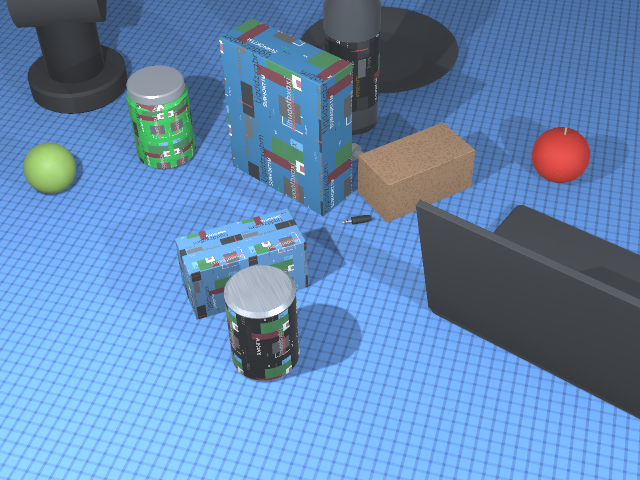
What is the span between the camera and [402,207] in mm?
1168

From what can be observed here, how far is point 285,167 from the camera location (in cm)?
117.7

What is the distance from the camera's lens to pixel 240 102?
1.164m

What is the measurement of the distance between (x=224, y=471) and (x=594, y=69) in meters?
0.865

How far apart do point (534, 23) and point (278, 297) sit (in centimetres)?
80.9

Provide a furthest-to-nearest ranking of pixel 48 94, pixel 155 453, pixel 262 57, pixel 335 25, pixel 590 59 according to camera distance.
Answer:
pixel 590 59
pixel 48 94
pixel 335 25
pixel 262 57
pixel 155 453

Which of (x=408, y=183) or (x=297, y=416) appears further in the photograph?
(x=408, y=183)

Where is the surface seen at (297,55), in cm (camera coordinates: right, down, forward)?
(-2.6, -21.7, 108.6)

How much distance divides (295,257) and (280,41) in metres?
0.265

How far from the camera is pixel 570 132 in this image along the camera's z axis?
3.900ft

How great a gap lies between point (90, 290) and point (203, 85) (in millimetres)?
432

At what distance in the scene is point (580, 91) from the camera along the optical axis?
4.493 ft

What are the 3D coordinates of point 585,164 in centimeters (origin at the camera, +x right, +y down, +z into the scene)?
(34.1, -9.7, 118.6)

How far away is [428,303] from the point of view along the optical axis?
1047 millimetres

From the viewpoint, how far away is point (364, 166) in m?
1.168

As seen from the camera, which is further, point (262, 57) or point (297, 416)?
point (262, 57)

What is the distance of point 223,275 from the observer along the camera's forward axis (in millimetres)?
1027
